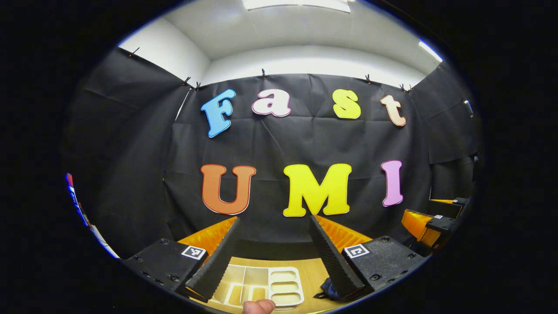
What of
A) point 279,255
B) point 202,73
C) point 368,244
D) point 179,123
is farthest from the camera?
point 202,73

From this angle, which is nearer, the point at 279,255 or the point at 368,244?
the point at 368,244

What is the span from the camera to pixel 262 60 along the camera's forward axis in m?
1.084

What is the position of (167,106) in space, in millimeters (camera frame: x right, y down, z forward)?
(-675, -369, 587)

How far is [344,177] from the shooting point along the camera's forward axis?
1.988ft

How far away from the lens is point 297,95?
2.353 feet

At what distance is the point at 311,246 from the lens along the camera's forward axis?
564 millimetres

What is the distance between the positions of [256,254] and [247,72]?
158.3 cm

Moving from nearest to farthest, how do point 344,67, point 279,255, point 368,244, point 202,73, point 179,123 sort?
point 368,244, point 279,255, point 179,123, point 344,67, point 202,73

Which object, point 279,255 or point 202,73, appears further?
point 202,73

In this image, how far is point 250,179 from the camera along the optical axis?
2.007 ft

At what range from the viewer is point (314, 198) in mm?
595

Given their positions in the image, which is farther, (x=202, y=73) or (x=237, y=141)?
(x=202, y=73)

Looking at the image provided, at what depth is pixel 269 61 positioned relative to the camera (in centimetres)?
105.7

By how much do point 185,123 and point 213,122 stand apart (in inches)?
7.78

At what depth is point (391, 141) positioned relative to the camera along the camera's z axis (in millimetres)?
593

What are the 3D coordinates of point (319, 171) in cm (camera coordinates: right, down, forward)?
(18.4, 5.9, 61.1)

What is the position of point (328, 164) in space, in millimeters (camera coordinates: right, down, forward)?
(232, 24, 616)

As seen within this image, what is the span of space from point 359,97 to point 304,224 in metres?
0.881

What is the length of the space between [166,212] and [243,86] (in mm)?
980

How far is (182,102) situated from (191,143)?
1.279 feet

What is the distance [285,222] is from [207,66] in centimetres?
193.6

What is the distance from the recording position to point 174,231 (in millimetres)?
534
